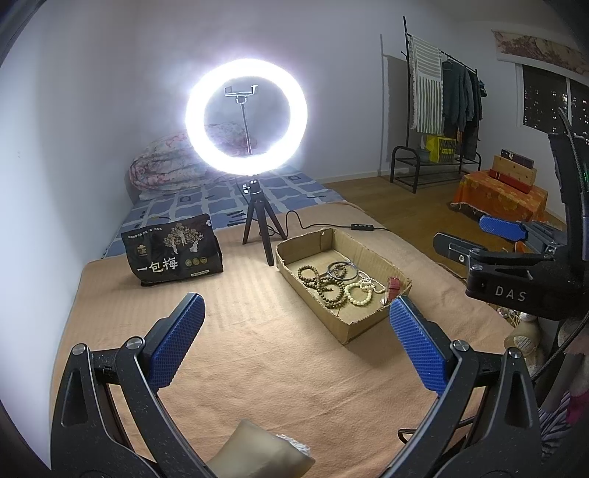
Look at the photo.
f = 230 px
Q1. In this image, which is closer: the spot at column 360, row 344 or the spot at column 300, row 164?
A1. The spot at column 360, row 344.

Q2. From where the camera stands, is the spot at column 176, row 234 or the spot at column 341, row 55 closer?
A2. The spot at column 176, row 234.

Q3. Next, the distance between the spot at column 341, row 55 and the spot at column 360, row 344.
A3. 2.11 metres.

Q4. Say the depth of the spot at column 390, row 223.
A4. 1.38 metres.

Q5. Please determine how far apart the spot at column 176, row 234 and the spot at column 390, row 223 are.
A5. 1.28 metres.

